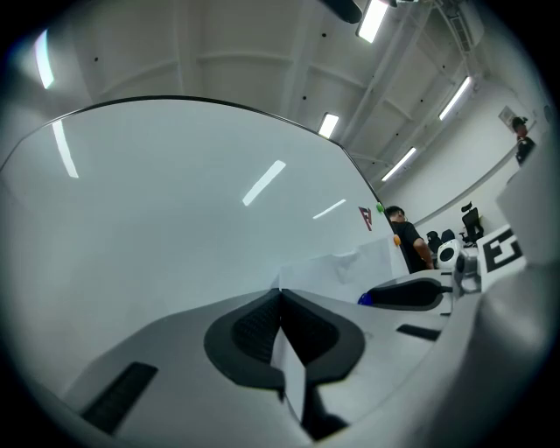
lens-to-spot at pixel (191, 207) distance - 10.8 centimetres
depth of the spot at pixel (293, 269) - 12.7 centimetres
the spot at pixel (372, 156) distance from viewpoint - 289.6 centimetres
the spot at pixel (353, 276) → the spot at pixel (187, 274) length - 18.5 centimetres
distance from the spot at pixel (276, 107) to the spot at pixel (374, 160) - 289.0 centimetres
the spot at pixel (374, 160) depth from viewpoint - 298.0 centimetres
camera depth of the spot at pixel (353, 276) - 15.5 centimetres
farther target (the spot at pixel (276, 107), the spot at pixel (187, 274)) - the spot at pixel (276, 107)
